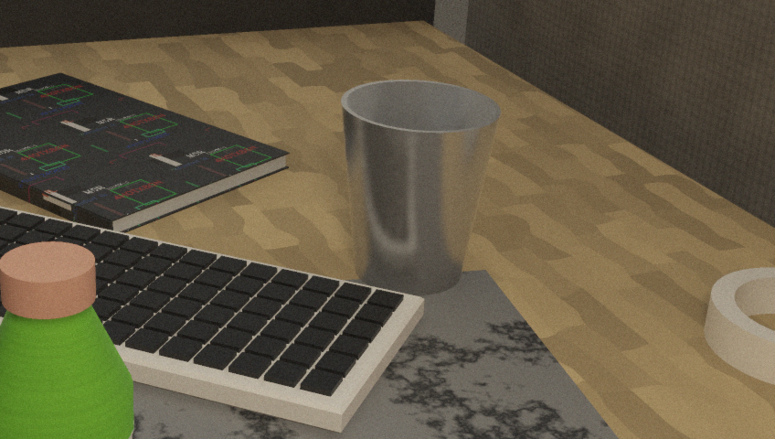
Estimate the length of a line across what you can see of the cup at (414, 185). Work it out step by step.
Physical size: about 7.8 cm
Opposite edges: (346, 171), (479, 199)
Size in the image = sqrt((479 - 346)^2 + (199 - 171)^2) = 136 px
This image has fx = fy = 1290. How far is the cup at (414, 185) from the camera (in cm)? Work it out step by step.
Distance from the camera = focal length * physical size / size in the image = 1290 * 7.8 / 136 = 74.0 cm
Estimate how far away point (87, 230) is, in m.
0.764
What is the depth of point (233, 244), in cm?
80.0
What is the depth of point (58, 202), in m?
0.818
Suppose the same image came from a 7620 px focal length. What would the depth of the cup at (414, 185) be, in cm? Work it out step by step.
Distance from the camera = focal length * physical size / size in the image = 7620 * 7.8 / 136 = 437.0 cm
